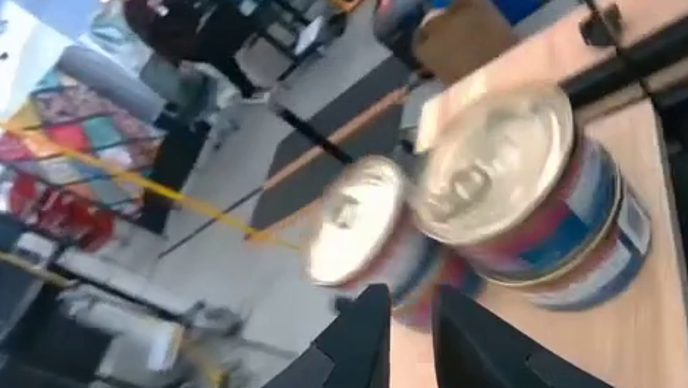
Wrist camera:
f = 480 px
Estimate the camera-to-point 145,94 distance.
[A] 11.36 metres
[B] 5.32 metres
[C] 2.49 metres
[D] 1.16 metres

B

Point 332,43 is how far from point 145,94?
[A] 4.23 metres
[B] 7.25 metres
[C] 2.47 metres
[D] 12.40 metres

C

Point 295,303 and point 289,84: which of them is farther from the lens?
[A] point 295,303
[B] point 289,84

B

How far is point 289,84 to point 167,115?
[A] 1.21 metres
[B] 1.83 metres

B

